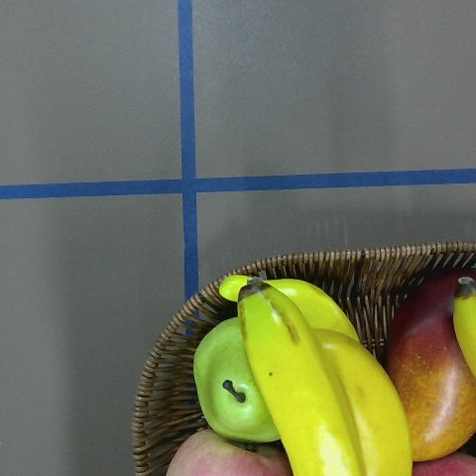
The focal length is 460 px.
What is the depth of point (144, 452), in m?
0.291
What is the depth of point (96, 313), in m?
0.332
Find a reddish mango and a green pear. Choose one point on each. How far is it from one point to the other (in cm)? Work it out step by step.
Reddish mango: at (433, 367), depth ~ 25.7 cm
Green pear: at (232, 382), depth ~ 23.2 cm
Difference in the image plane ~ 11.3 cm
Depth difference = 25.7 - 23.2 = 2.5 cm
Straight-line distance = sqrt(difference in the image plane**2 + depth difference**2) = sqrt(11.3**2 + 2.5**2) = 11.6 cm
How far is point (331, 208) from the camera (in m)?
0.322
